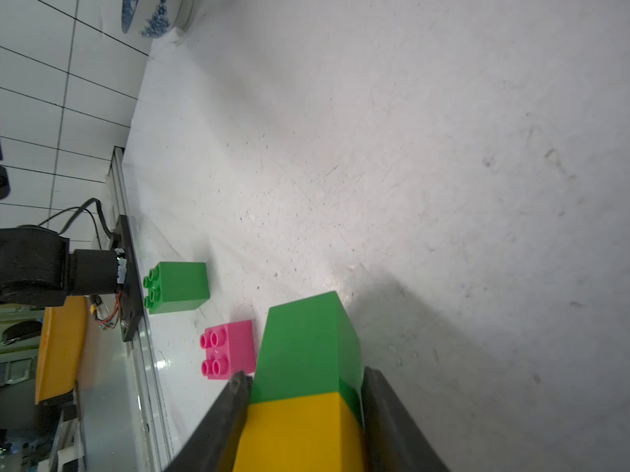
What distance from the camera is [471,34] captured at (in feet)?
0.333

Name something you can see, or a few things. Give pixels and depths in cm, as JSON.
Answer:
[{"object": "yellow cube", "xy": [300, 432], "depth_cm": 7.2}, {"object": "green cube", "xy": [307, 343], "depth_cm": 9.3}]

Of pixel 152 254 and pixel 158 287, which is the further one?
pixel 152 254

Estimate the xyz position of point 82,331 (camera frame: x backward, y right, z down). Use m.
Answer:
(-0.631, -0.568, 0.218)

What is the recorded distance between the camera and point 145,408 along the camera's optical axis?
31.1 cm

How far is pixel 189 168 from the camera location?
10.96 inches

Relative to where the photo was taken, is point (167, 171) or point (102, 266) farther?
point (102, 266)

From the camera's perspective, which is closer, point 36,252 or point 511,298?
point 511,298

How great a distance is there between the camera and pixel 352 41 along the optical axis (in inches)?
5.55

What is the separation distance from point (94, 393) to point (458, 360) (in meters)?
0.693

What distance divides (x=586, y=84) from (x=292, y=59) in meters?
0.149

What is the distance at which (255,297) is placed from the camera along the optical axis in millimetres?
179

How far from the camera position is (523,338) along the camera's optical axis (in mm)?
85

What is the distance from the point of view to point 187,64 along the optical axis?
312 mm

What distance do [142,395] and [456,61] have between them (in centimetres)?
42.5

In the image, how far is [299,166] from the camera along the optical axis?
160mm

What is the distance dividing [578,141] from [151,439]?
414mm

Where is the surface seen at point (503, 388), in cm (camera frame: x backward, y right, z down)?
(-8.7, 6.1, 4.6)
